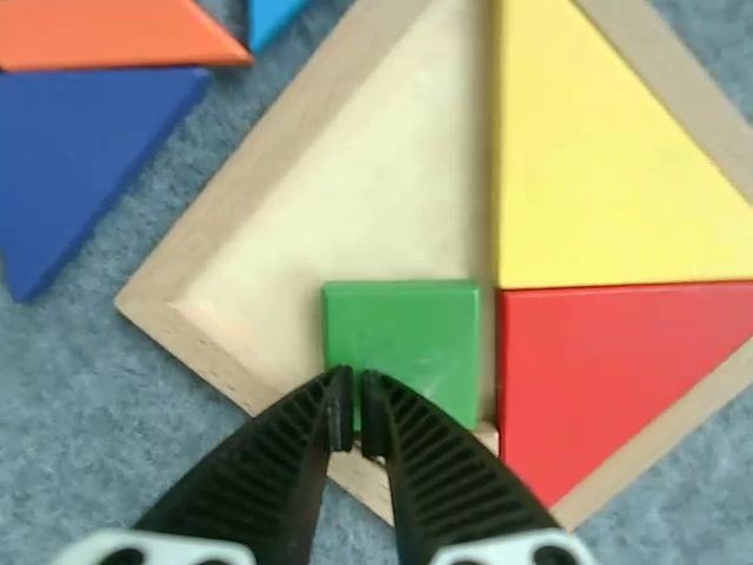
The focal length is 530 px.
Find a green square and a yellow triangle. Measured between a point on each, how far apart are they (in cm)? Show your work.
Green square: pixel (412, 330), depth ~ 11.5 cm
Yellow triangle: pixel (613, 199), depth ~ 10.9 cm
Gap in the image plane ~ 4.9 cm
Depth gap = 11.5 - 10.9 = 0.6 cm
Total distance = sqrt(gap in the image plane**2 + depth gap**2) = sqrt(4.9**2 + 0.6**2) = 4.9 cm
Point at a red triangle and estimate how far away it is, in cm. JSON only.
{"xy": [600, 359], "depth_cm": 11.8}
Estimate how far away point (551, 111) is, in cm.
10.5
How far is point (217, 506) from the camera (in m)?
0.083
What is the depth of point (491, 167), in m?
0.114
